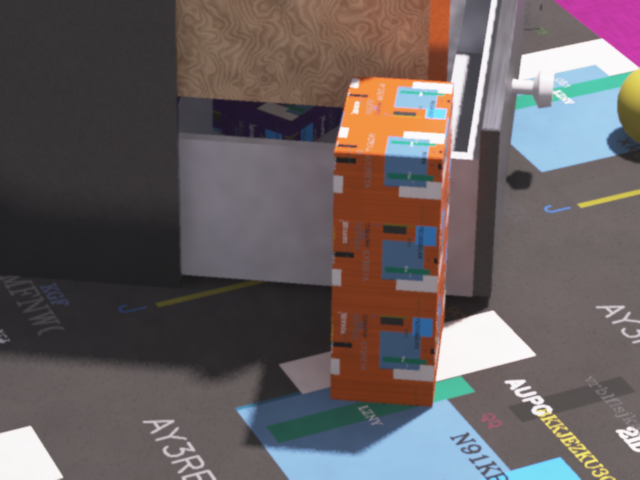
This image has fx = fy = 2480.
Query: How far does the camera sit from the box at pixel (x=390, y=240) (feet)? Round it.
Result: 5
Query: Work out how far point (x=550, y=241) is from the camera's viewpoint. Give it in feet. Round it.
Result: 6
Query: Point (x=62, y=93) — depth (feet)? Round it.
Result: 5
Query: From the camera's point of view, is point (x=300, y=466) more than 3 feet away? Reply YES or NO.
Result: YES
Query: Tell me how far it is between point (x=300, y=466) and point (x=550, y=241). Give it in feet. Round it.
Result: 1
